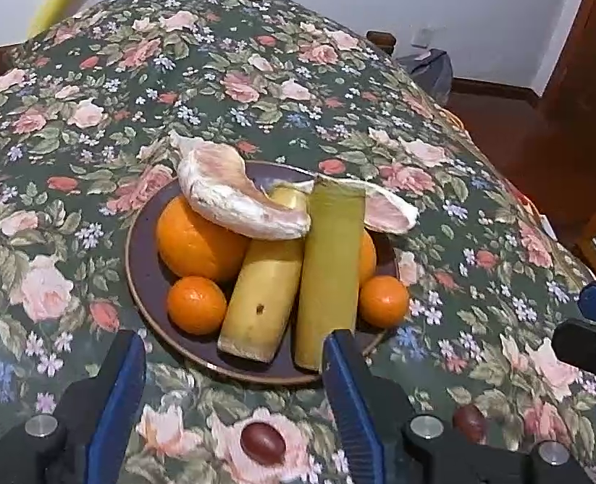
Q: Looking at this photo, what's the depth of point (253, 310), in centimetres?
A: 24.5 centimetres, roughly.
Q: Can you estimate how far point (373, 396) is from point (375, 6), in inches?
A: Estimated: 70.2 inches.
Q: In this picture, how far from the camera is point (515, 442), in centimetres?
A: Roughly 25.5 centimetres.
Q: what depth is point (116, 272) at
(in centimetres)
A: It's roughly 28.4 centimetres from the lens.
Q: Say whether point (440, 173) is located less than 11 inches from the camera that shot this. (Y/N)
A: N
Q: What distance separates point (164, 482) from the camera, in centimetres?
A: Close to 20.0 centimetres.
